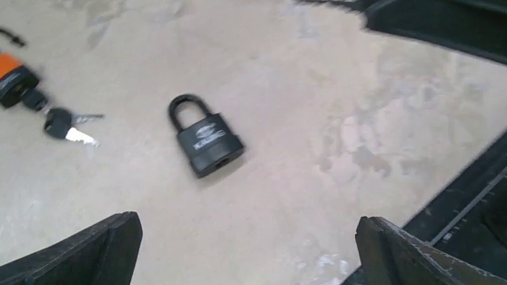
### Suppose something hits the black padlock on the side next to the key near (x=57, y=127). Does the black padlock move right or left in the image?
Right.

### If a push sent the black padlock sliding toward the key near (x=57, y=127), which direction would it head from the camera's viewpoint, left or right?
Left.

